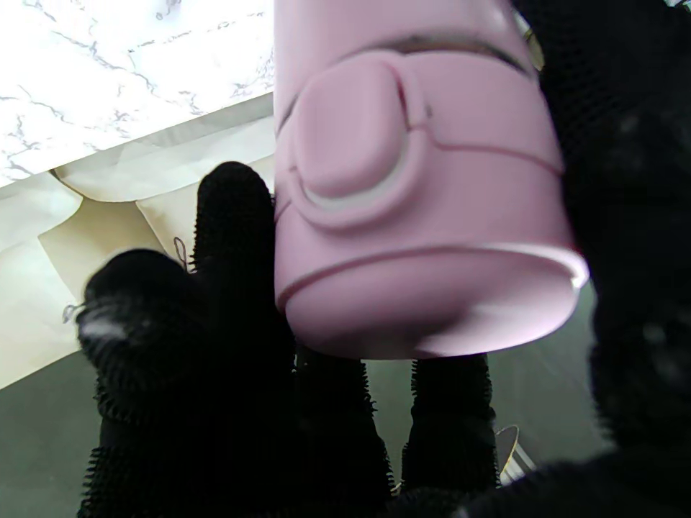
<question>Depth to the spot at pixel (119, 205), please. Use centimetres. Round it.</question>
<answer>53cm</answer>
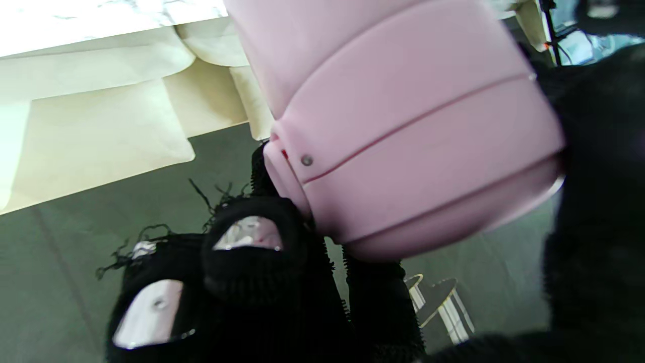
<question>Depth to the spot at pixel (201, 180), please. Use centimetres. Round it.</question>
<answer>50cm</answer>
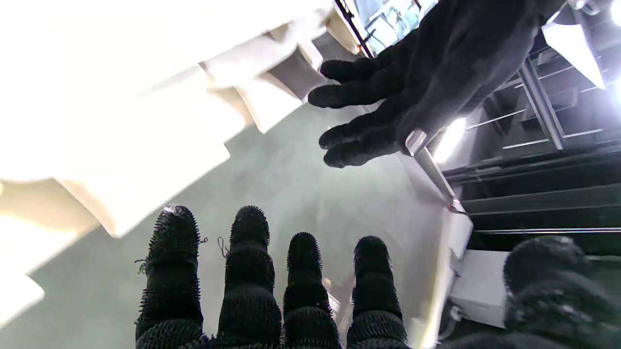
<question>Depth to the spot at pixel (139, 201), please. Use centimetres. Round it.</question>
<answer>53cm</answer>
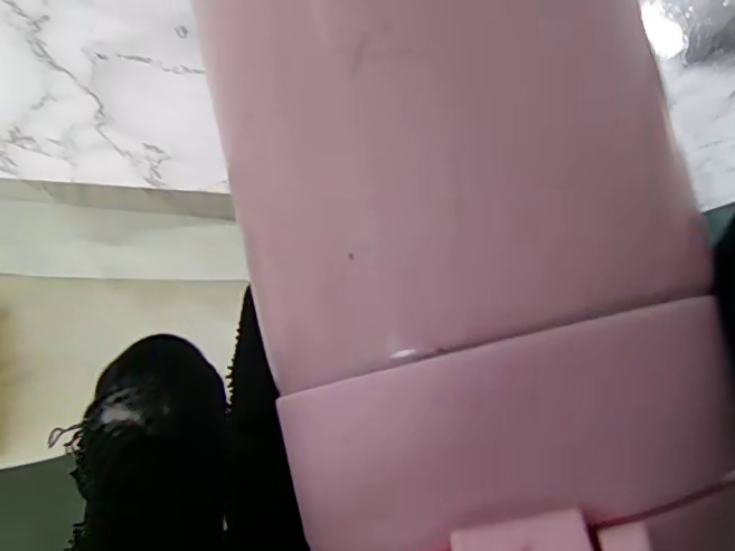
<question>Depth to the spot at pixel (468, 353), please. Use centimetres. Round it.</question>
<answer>6cm</answer>
